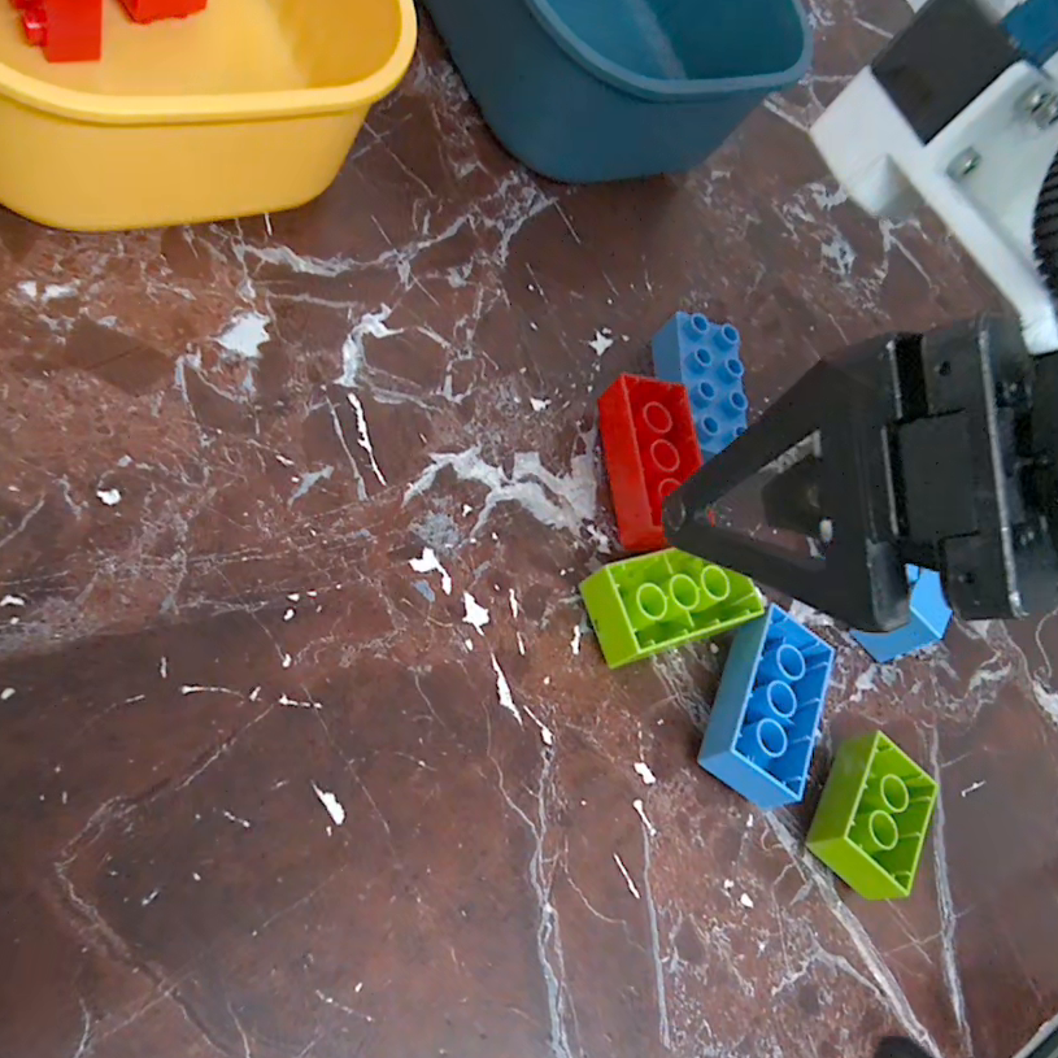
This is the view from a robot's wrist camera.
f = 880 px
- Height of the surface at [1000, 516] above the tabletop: 14.9 cm.
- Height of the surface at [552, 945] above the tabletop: 0.0 cm.
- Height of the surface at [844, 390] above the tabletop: 13.1 cm.
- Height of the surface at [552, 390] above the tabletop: 0.0 cm.
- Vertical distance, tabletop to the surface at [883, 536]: 12.3 cm.
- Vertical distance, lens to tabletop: 26.3 cm.
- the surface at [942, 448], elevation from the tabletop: 14.5 cm.
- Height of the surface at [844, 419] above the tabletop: 12.8 cm.
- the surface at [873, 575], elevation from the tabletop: 11.8 cm.
